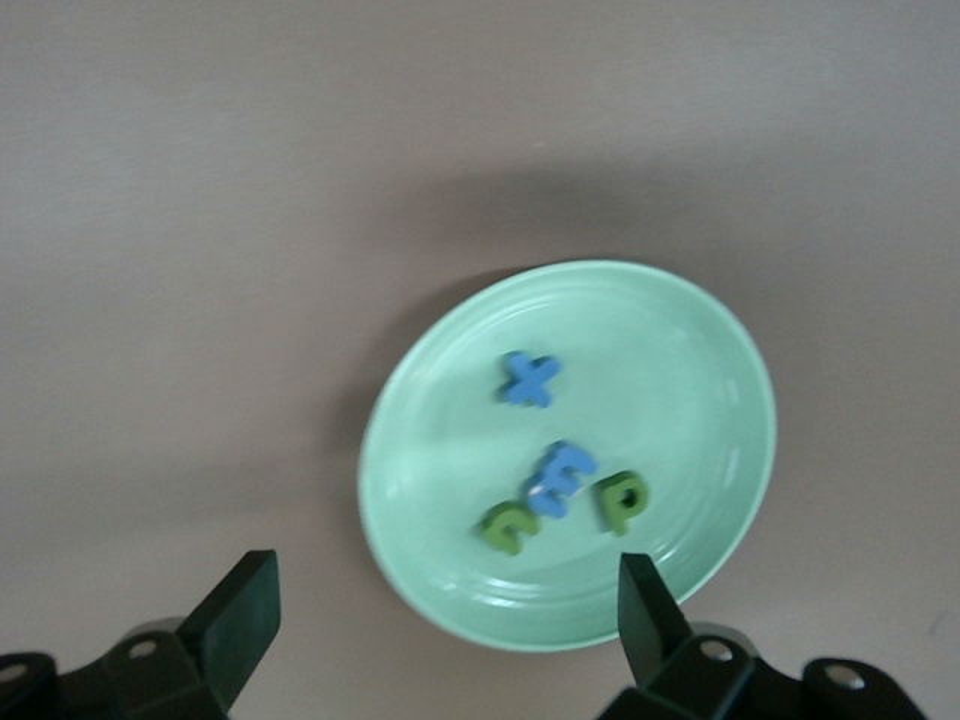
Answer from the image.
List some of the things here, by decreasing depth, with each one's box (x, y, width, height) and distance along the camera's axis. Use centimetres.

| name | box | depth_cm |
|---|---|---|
| green letter | [596, 471, 54, 65] | 30.6 |
| green letter | [482, 501, 58, 54] | 29.0 |
| mint green plate | [360, 261, 416, 390] | 29.0 |
| blue letter | [525, 442, 72, 76] | 28.8 |
| blue letter | [502, 352, 59, 56] | 27.1 |

